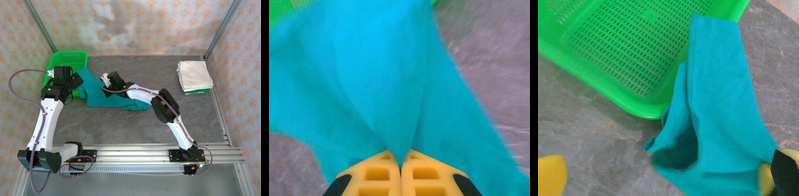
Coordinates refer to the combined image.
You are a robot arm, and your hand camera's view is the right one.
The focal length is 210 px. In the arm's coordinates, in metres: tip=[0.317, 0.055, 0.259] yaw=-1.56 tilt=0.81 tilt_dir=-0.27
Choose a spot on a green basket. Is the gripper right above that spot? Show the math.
Green basket: at (630, 24)
Where the gripper would land: (626, 153)
Error right in the image ≈ -0.004 m
Error up in the image ≈ 0.226 m
Image right, in the arm's axes = (cos(yaw), sin(yaw)) = (cos(-1.56), sin(-1.56)) = (0.011, -1.000)
Image up, in the arm's axes = (-sin(yaw), cos(yaw)) = (1.000, 0.011)
Move = error right · image right + error up · image up = -0.004 · (0.011, -1.000) + 0.226 · (1.000, 0.011) = (0.226, 0.006) m
New position = tip + move = (0.317, 0.055) + (0.226, 0.006) = (0.543, 0.061) m
Length of the move = √(0.226² + 0.006²) = 0.226 m
Lined up (within 0.02 m)? 0.226 ≥ 0.02, so no
